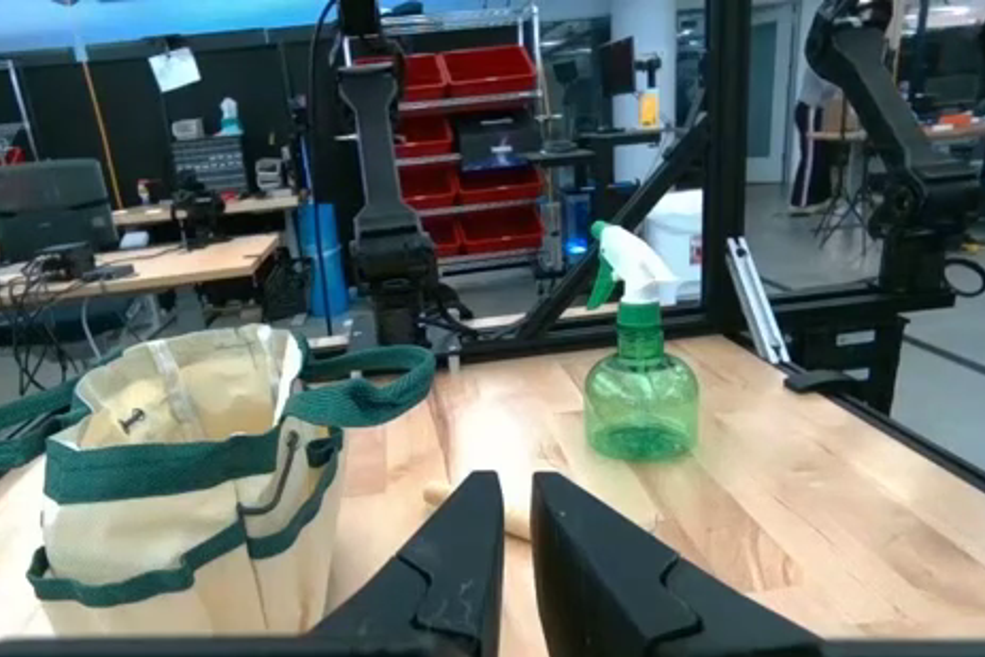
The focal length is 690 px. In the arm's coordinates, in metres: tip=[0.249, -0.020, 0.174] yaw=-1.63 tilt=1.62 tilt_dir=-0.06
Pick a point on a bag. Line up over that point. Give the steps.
Bag: at (192, 466)
Spot straight below the gripper: below the picture
Error right in the picture ≈ -0.113 m
Error up in the picture ≈ 0.137 m
Picture right, in the arm's axes = (cos(yaw), sin(yaw)) = (cos(-1.63), sin(-1.63)) = (-0.059, -0.998)
Picture up, in the arm's axes = (-sin(yaw), cos(yaw)) = (0.998, -0.059)
Move = error right * picture right + error up * picture up = -0.113 * (-0.059, -0.998) + 0.137 * (0.998, -0.059) = (0.143, 0.105) m
Goal = tip + move = (0.249, -0.020) + (0.143, 0.105) = (0.392, 0.085) m
Distance to move = sqrt(0.143^2 + 0.105^2) = 0.177 m
Lined up before the move (within 0.02 m)? 0.177 >= 0.02, so no
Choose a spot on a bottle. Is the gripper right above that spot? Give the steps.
Bottle: at (643, 394)
Spot straight below the gripper: below the picture
Error right in the picture ≈ 0.114 m
Error up in the picture ≈ 0.375 m
Picture right, in the arm's axes = (cos(yaw), sin(yaw)) = (cos(-1.63), sin(-1.63)) = (-0.059, -0.998)
Picture up, in the arm's axes = (-sin(yaw), cos(yaw)) = (0.998, -0.059)
Move = error right * picture right + error up * picture up = 0.114 * (-0.059, -0.998) + 0.375 * (0.998, -0.059) = (0.368, -0.136) m
Goal = tip + move = (0.249, -0.020) + (0.368, -0.136) = (0.617, -0.156) m
Distance to move = sqrt(0.368^2 + (-0.136)^2) = 0.392 m
Lined up (within 0.02 m)? 0.392 >= 0.02, so no
